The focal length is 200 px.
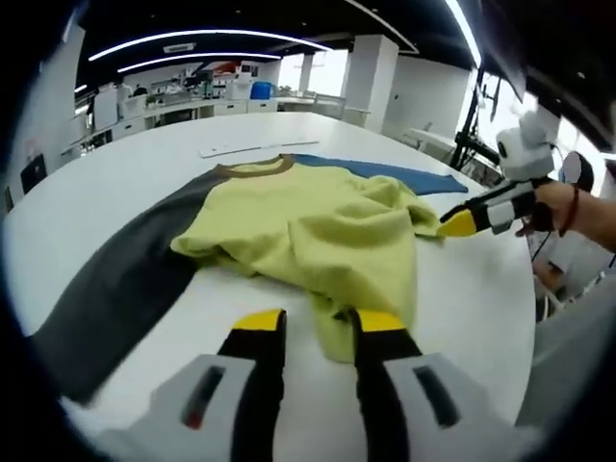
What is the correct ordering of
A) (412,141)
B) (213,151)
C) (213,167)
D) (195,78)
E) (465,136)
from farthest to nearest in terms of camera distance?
(195,78)
(412,141)
(465,136)
(213,151)
(213,167)

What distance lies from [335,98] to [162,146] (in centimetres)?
261.9

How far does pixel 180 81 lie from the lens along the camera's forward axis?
364.2 centimetres

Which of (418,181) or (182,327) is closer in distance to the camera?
(182,327)

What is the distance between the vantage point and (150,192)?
221mm

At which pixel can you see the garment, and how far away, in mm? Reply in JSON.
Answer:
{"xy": [308, 225], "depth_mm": 144}

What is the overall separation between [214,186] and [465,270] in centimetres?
32.6

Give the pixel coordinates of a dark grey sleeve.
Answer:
(116, 279)

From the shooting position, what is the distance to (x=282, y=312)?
0.109 meters

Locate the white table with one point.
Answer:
(136, 163)

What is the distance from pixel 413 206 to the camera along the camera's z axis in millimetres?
237

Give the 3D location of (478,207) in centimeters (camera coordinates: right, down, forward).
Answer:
(18.8, -2.2, 18.0)

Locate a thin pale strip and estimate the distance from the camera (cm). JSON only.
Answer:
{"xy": [240, 148], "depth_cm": 39.0}

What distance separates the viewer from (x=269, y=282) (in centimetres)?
14.8

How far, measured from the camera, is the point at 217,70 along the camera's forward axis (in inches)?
173.42

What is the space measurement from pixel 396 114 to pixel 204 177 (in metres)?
5.556

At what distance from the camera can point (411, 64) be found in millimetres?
3531

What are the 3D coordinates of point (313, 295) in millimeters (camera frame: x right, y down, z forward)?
(-3, 50, 141)

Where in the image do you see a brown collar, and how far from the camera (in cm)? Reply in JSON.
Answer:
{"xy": [253, 169], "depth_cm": 29.1}

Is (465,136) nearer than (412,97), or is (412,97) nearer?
(465,136)

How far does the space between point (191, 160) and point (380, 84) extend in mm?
4679

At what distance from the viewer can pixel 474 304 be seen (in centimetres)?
14.7
